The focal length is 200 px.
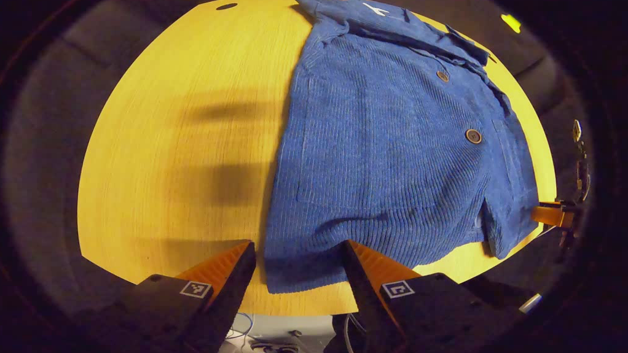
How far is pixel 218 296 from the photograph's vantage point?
0.227 feet

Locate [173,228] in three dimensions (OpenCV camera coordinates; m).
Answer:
(-0.136, 0.058, 0.150)

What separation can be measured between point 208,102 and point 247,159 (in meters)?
0.09

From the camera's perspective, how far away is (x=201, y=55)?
0.631ft

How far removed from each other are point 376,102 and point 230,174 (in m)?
0.17

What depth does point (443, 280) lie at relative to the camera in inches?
2.78

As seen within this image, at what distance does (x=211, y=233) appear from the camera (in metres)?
0.15

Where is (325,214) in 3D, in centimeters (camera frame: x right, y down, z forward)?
(1.0, 3.5, 15.7)

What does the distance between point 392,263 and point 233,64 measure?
0.28 m

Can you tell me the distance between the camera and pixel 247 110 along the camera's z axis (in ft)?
0.59

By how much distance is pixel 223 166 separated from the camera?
6.53 inches

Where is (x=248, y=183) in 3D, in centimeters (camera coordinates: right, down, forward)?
(-5.7, 0.7, 16.5)

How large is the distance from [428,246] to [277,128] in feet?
0.61

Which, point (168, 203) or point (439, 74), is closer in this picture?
point (168, 203)

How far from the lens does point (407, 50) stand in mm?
222

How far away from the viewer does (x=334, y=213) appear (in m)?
0.16

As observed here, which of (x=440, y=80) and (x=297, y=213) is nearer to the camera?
(x=297, y=213)

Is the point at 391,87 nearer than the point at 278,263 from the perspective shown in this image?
No

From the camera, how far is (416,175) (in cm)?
17.4

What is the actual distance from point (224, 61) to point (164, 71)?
0.10m

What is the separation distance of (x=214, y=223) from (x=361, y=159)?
147mm
